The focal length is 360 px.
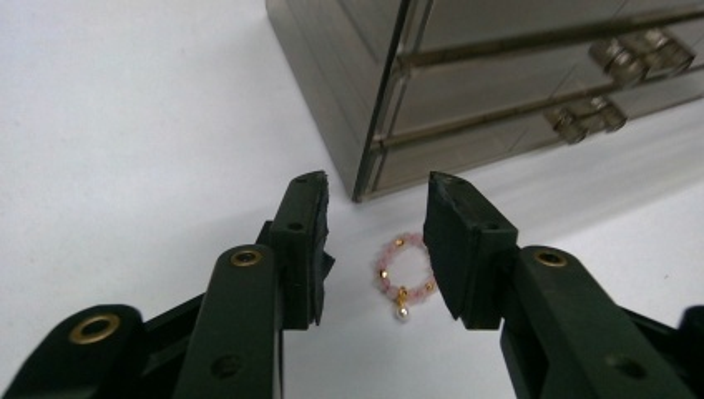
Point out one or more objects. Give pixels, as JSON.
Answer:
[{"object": "smoky clear drawer box", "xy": [515, 92]}, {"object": "small bead bracelet", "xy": [404, 275]}]

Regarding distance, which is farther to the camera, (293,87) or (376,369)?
(293,87)

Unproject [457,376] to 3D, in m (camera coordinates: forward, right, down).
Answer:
(0.125, 0.037, 0.061)

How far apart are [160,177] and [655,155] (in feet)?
0.792

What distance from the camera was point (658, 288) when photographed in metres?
0.149

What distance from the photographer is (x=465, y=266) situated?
81 mm

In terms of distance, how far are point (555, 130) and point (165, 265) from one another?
17.6 cm

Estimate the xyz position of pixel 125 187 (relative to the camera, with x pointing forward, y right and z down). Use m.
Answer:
(0.145, -0.092, -0.005)

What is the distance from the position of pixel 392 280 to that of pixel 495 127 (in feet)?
0.239

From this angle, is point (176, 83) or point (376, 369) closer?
point (376, 369)

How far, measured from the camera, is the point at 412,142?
5.04 inches

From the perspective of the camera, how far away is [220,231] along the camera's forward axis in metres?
0.140

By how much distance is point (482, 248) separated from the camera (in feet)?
0.254

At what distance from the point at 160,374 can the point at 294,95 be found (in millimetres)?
144

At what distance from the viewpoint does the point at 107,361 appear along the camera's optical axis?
51mm

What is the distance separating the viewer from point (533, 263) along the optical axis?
69mm

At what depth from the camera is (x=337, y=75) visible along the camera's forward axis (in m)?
0.125
